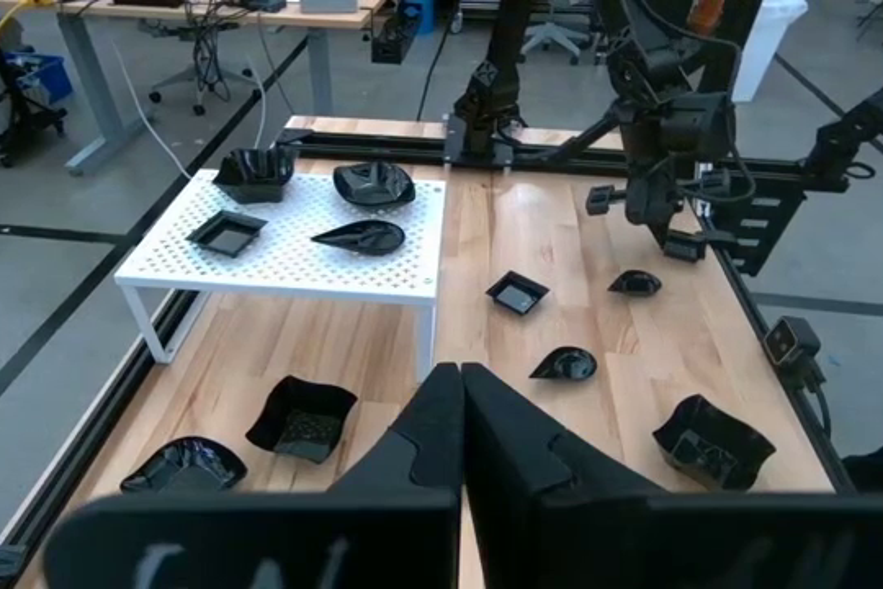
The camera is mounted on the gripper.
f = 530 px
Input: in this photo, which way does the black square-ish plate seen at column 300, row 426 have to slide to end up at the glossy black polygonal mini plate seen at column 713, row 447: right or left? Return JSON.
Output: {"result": "right"}
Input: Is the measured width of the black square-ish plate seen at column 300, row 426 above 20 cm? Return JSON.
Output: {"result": false}
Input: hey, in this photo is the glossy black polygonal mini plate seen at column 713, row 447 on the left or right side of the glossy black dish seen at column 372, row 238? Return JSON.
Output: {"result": "right"}
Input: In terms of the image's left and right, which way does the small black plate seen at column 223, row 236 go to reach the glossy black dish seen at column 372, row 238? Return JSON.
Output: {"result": "right"}
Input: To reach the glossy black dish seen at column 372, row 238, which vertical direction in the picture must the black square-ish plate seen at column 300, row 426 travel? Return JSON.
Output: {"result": "up"}
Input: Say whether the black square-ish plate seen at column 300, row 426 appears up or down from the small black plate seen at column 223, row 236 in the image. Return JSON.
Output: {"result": "down"}
